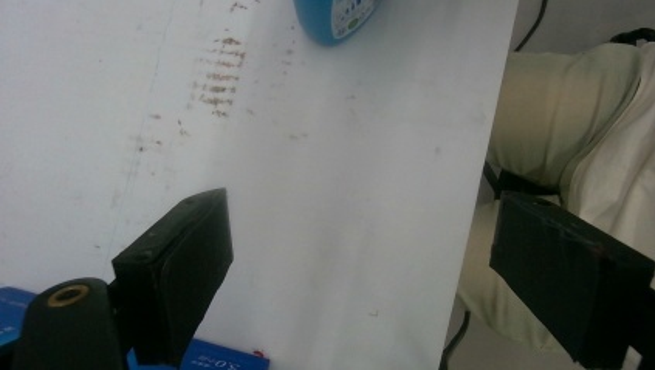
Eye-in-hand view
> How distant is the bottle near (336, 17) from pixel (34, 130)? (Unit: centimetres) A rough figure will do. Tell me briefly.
It's about 29 cm.
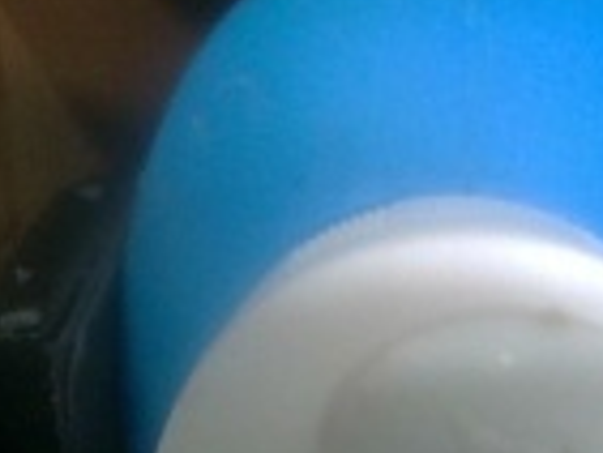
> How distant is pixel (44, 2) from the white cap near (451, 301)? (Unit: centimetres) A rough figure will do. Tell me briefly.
It's about 8 cm.
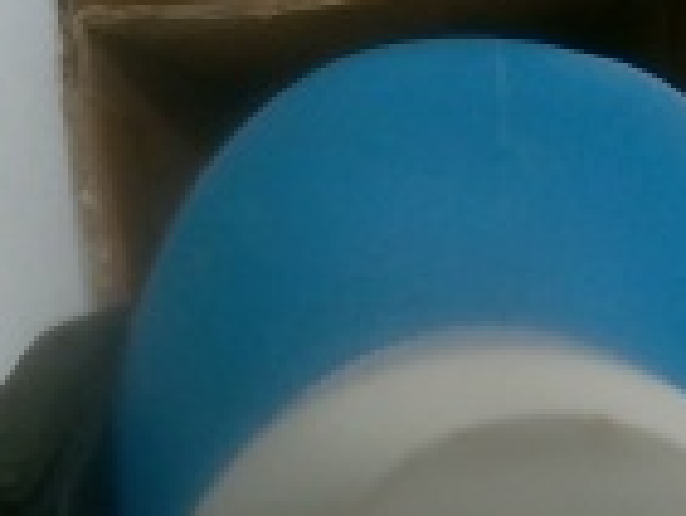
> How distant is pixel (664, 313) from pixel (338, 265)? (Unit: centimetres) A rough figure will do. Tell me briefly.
It's about 2 cm.
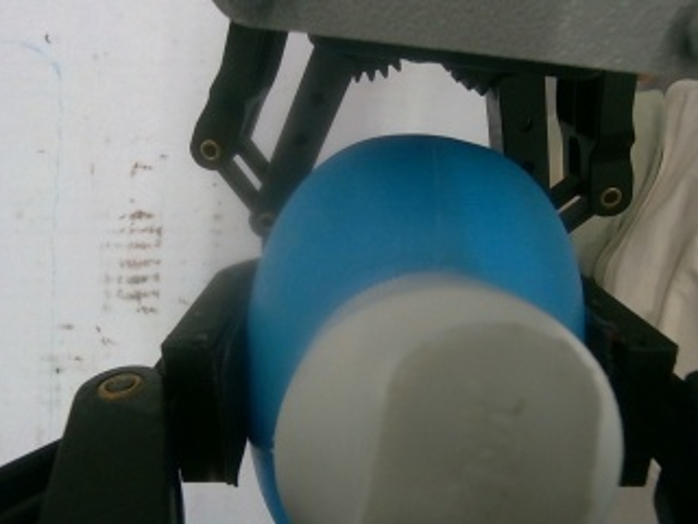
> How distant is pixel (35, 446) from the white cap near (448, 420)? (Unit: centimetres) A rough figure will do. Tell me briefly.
It's about 39 cm.
